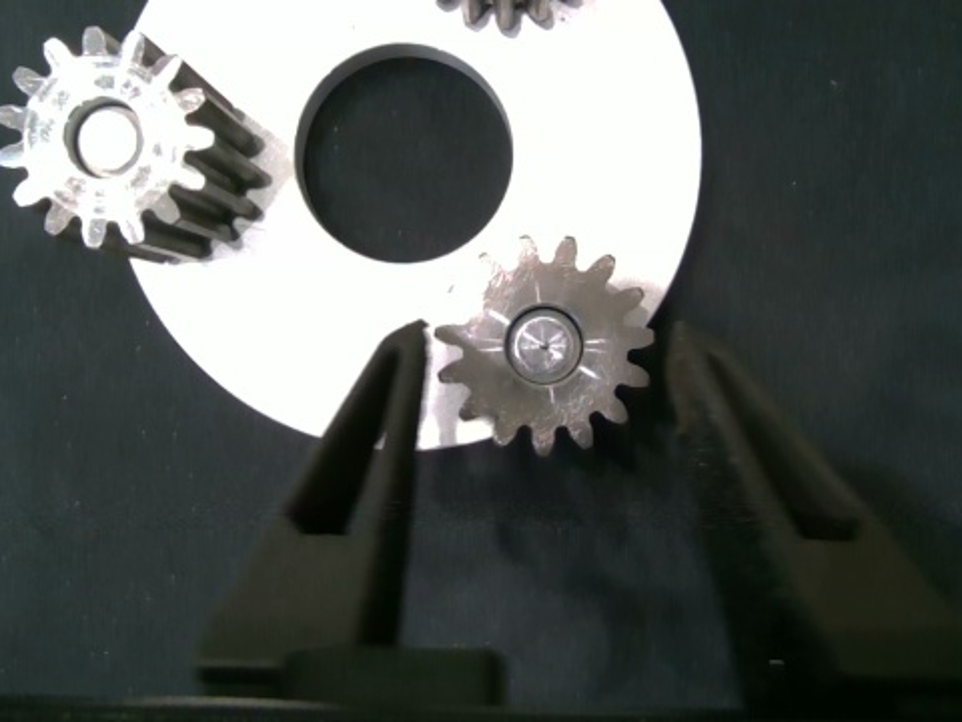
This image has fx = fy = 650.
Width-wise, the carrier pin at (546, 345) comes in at 1.5 cm.
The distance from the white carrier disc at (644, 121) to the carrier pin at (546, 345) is 6.5 cm.
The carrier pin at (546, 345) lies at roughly 12.6 cm from the camera.
